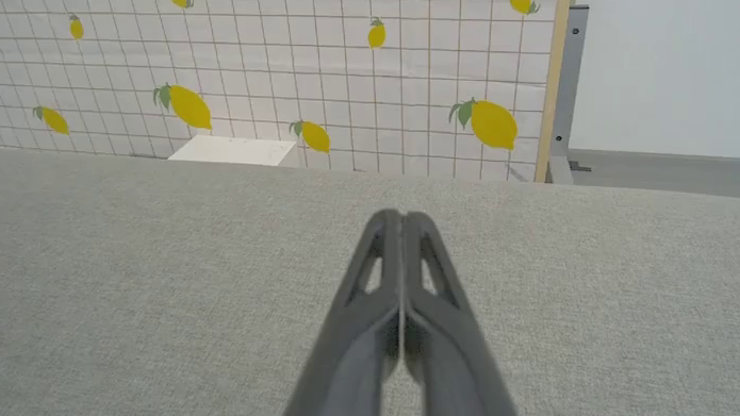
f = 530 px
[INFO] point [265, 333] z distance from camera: 29.4 cm.
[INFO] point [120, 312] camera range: 31.3 cm.
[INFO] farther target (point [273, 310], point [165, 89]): Point [165, 89].
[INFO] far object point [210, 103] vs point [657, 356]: Point [210, 103].
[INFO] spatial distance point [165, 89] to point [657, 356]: 97.1 cm.
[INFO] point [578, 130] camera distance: 105.9 cm.
